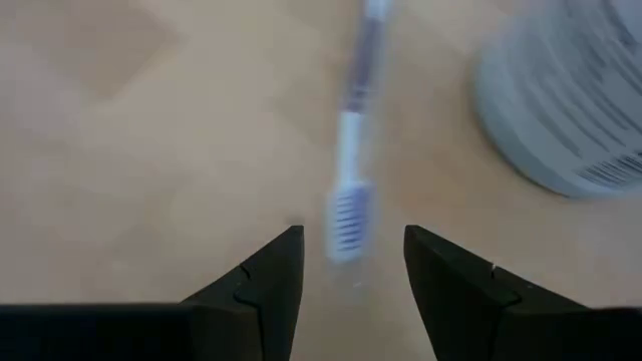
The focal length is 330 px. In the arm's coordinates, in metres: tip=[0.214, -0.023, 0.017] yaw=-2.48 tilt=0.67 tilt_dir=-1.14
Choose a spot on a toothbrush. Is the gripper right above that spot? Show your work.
Toothbrush: pixel (351, 197)
Spot straight below the gripper: (334, 247)
Offset right in the picture ≈ 0.008 m
Offset up in the picture ≈ 0.023 m
Picture right, in the arm's axes = (cos(yaw), sin(yaw)) = (cos(-2.48), sin(-2.48)) = (-0.789, -0.614)
Picture up, in the arm's axes = (-sin(yaw), cos(yaw)) = (0.614, -0.789)
Move = offset right × picture right + offset up × picture up = 0.008 × (-0.789, -0.614) + 0.023 × (0.614, -0.789) = (0.008, -0.023) m
New position = tip + move = (0.214, -0.023) + (0.008, -0.023) = (0.222, -0.046) m
Distance to move = √(0.008² + (-0.023)²) = 0.024 m
Lined up (within 0.02 m)? 0.024 ≥ 0.02, so no
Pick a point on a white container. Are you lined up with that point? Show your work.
White container: pixel (558, 84)
Spot straight below the gripper: (334, 247)
Offset right in the picture ≈ 0.077 m
Offset up in the picture ≈ 0.058 m
Picture right, in the arm's axes = (cos(yaw), sin(yaw)) = (cos(-2.48), sin(-2.48)) = (-0.789, -0.614)
Picture up, in the arm's axes = (-sin(yaw), cos(yaw)) = (0.614, -0.789)
Move = offset right × picture right + offset up × picture up = 0.077 × (-0.789, -0.614) + 0.058 × (0.614, -0.789) = (-0.025, -0.093) m
New position = tip + move = (0.214, -0.023) + (-0.025, -0.093) = (0.189, -0.116) m
Distance to move = √((-0.025)² + (-0.093)²) = 0.096 m
Lined up (within 0.02 m)? 0.096 ≥ 0.02, so no
